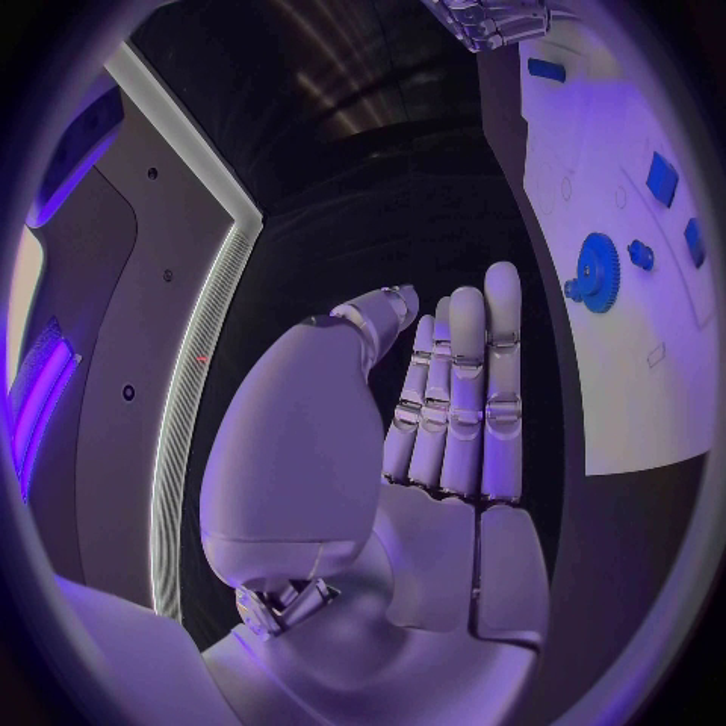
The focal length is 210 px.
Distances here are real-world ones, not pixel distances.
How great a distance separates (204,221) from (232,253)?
378 millimetres

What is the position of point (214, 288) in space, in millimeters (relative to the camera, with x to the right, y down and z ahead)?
(-1307, -524, 1440)

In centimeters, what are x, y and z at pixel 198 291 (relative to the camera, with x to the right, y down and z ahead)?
(-141.3, -49.4, 135.9)

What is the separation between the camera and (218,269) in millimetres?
1466

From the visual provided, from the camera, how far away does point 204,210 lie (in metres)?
1.340

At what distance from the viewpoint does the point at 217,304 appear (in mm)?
1464

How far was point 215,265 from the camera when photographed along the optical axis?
4.715ft

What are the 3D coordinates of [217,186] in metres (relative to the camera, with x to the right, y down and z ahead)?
(-1.445, -1.380, 1.398)

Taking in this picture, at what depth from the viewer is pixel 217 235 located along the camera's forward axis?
4.781 ft

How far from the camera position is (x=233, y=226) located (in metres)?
1.568

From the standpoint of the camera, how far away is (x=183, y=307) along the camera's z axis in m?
1.261

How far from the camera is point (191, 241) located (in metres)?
1.271

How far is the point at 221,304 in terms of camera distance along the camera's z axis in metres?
1.491
